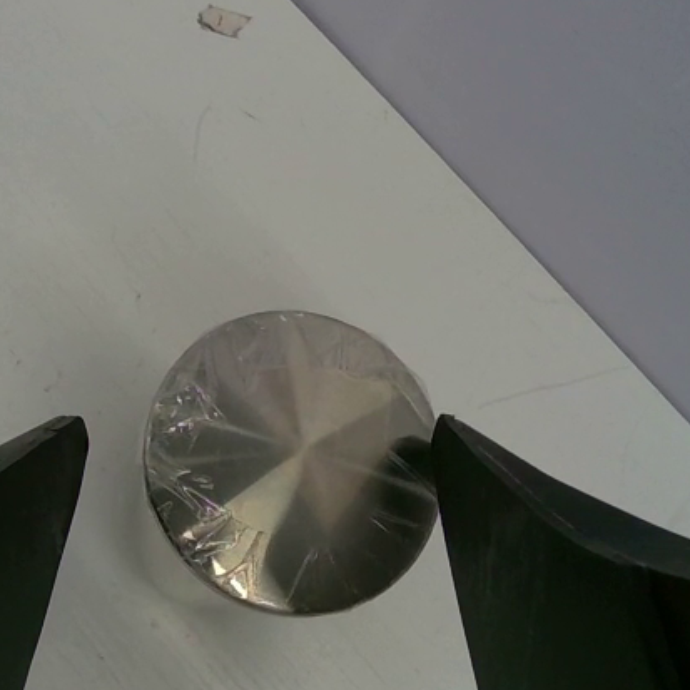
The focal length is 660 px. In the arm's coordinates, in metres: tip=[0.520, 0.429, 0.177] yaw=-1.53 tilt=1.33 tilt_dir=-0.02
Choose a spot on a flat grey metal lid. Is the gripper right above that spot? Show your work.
Flat grey metal lid: at (293, 461)
Spot straight below the gripper: (256, 435)
Error right in the picture ≈ 0.007 m
Error up in the picture ≈ -0.008 m
Picture right, in the arm's axes = (cos(yaw), sin(yaw)) = (cos(-1.53), sin(-1.53)) = (0.041, -0.999)
Picture up, in the arm's axes = (-sin(yaw), cos(yaw)) = (0.999, 0.041)
Move = error right · picture right + error up · picture up = 0.007 · (0.041, -0.999) + (-0.008) · (0.999, 0.041) = (-0.008, -0.007) m
New position = tip + move = (0.520, 0.429) + (-0.008, -0.007) = (0.512, 0.422) m
Distance to move = √((-0.008)² + (-0.007)²) = 0.011 m
Lined up (within 0.02 m)? 0.011 < 0.02, so yes
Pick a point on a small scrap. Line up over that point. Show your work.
Small scrap: at (224, 20)
Spot straight below the gripper: (256, 435)
Error right in the picture ≈ 0.000 m
Error up in the picture ≈ 0.300 m
Picture right, in the arm's axes = (cos(yaw), sin(yaw)) = (cos(-1.53), sin(-1.53)) = (0.041, -0.999)
Picture up, in the arm's axes = (-sin(yaw), cos(yaw)) = (0.999, 0.041)
Move = error right · picture right + error up · picture up = 0.000 · (0.041, -0.999) + 0.300 · (0.999, 0.041) = (0.300, 0.012) m
New position = tip + move = (0.520, 0.429) + (0.300, 0.012) = (0.820, 0.441) m
Distance to move = √(0.300² + 0.012²) = 0.300 m
Lined up before the move (within 0.02 m)? 0.300 ≥ 0.02, so no
